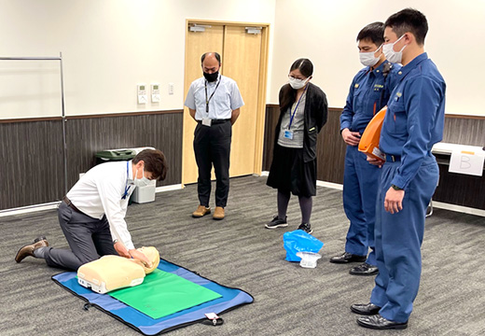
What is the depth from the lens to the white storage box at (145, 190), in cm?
550.0
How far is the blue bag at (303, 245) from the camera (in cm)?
403.1
